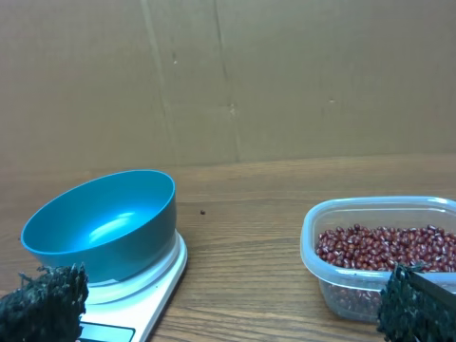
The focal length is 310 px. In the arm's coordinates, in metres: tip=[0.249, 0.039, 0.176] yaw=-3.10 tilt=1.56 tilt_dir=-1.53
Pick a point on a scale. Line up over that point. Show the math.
Scale: at (125, 303)
Going straight down, the gripper lands: below the picture
Error right in the picture ≈ -0.142 m
Error up in the picture ≈ 0.153 m
Picture right, in the arm's axes = (cos(yaw), sin(yaw)) = (cos(-3.10), sin(-3.10)) = (-0.999, -0.042)
Picture up, in the arm's axes = (-sin(yaw), cos(yaw)) = (0.042, -0.999)
Move = error right × picture right + error up × picture up = -0.142 × (-0.999, -0.042) + 0.153 × (0.042, -0.999) = (0.148, -0.147) m
Goal = tip + move = (0.249, 0.039) + (0.148, -0.147) = (0.397, -0.108) m
Length of the move = √(0.148² + (-0.147)²) = 0.209 m
Lined up before moving (within 0.02 m)? 0.209 ≥ 0.02, so no
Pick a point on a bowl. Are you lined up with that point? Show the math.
Bowl: at (103, 227)
Going straight down, the gripper lands: below the picture
Error right in the picture ≈ -0.204 m
Error up in the picture ≈ 0.264 m
Picture right, in the arm's axes = (cos(yaw), sin(yaw)) = (cos(-3.10), sin(-3.10)) = (-0.999, -0.042)
Picture up, in the arm's axes = (-sin(yaw), cos(yaw)) = (0.042, -0.999)
Move = error right × picture right + error up × picture up = -0.204 × (-0.999, -0.042) + 0.264 × (0.042, -0.999) = (0.215, -0.255) m
Goal = tip + move = (0.249, 0.039) + (0.215, -0.255) = (0.464, -0.216) m
Length of the move = √(0.215² + (-0.255)²) = 0.334 m
Lined up (within 0.02 m)? 0.334 ≥ 0.02, so no
